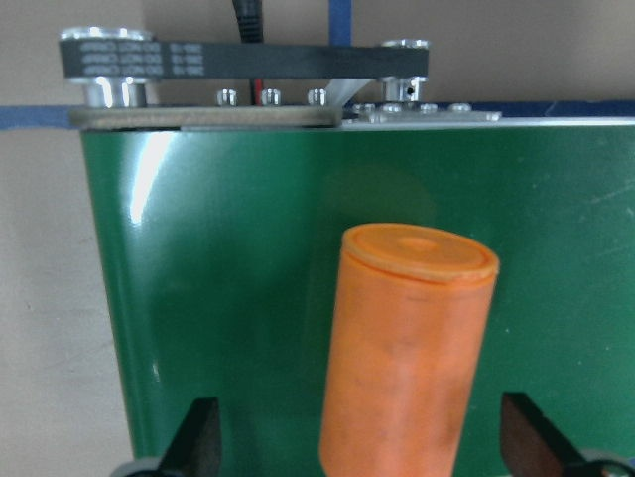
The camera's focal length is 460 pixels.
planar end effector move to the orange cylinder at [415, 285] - Right: 1 centimeter, up: 5 centimeters
